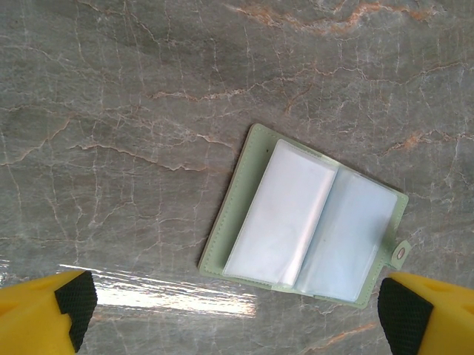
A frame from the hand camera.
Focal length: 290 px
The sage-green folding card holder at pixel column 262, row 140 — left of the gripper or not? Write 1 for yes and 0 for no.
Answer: 0
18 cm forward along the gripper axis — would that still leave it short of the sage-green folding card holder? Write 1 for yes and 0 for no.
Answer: 0
